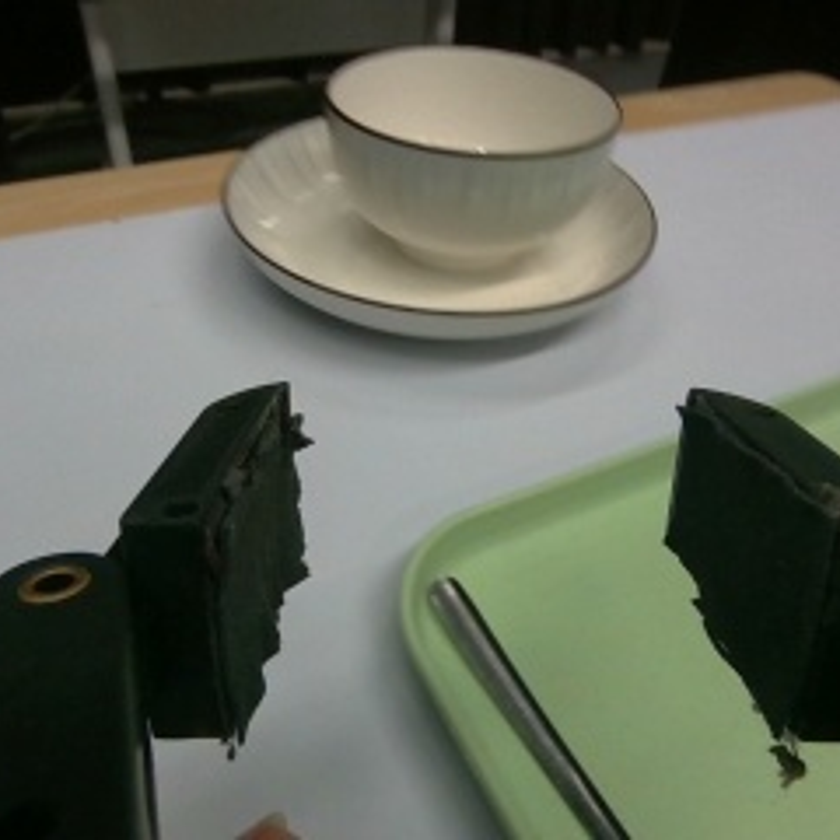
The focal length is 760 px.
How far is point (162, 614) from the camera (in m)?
0.074
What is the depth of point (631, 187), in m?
0.339
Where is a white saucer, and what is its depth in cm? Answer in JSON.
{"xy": [337, 264], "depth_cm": 32.1}
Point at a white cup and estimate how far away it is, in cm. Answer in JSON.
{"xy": [470, 131], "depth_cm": 34.1}
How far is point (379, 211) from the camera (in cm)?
28.9
